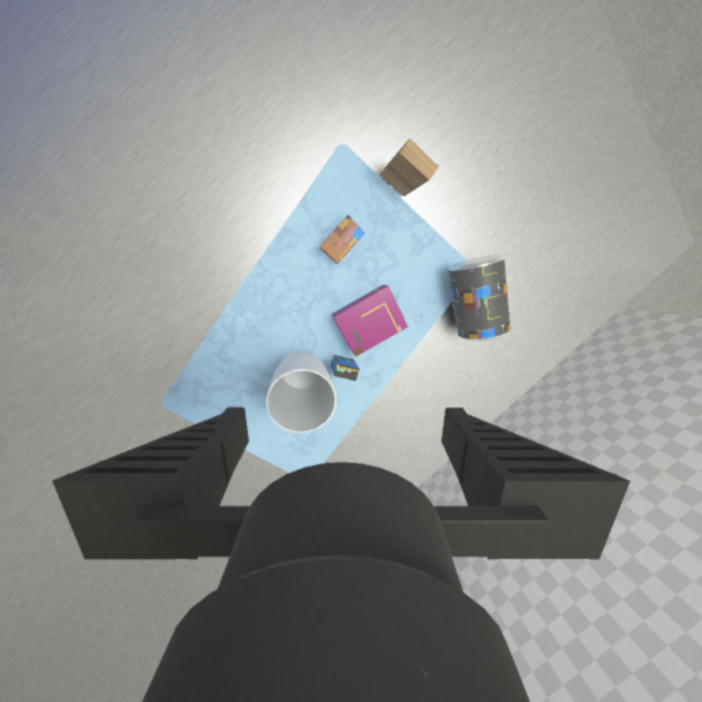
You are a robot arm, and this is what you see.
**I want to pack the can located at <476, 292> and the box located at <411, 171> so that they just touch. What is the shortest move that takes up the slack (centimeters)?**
11

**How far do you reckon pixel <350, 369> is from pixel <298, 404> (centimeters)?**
9

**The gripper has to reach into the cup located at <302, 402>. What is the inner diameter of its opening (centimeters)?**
8

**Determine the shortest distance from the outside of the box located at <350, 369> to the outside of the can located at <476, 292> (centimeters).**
16

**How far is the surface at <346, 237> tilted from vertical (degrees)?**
90

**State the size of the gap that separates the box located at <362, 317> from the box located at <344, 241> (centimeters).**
6

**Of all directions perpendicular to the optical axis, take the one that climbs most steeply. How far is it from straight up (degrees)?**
72

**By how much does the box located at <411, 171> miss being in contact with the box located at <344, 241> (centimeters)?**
7

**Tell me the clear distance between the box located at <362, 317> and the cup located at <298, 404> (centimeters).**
5

